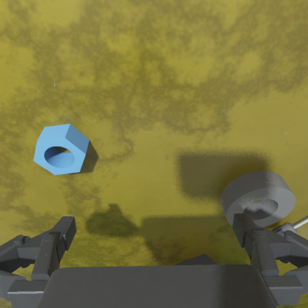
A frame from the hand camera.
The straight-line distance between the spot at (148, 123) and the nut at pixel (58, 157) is 73 millimetres.
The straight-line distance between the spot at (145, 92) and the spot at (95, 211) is 136 millimetres.
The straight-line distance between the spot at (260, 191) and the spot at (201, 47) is 130 millimetres.
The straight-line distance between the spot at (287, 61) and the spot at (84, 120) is 140 millimetres.
